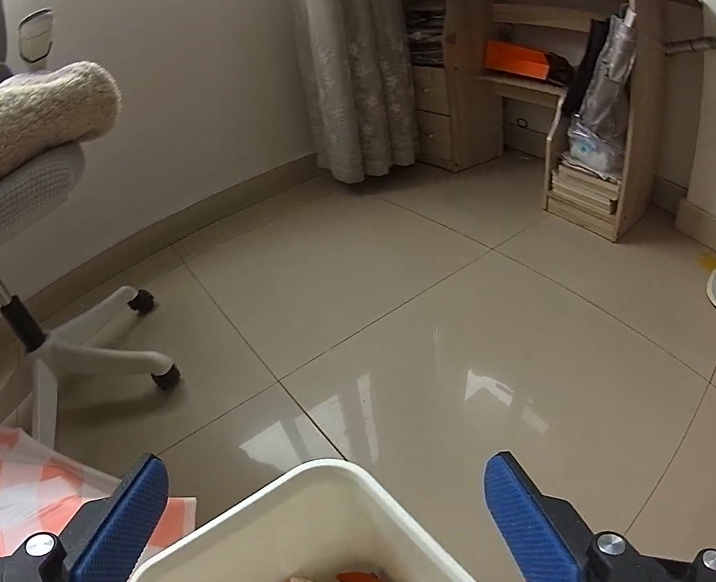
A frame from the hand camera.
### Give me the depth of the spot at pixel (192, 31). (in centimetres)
99.9 centimetres.

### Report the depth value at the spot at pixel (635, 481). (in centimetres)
Roughly 47.4 centimetres from the viewpoint.

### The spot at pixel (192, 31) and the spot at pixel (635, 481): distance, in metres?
Somewhere around 1.484 metres.

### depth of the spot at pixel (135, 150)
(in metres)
Estimated at 1.063 metres.

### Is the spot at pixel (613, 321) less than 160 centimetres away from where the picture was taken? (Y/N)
Y

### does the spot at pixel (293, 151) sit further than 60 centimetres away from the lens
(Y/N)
Y

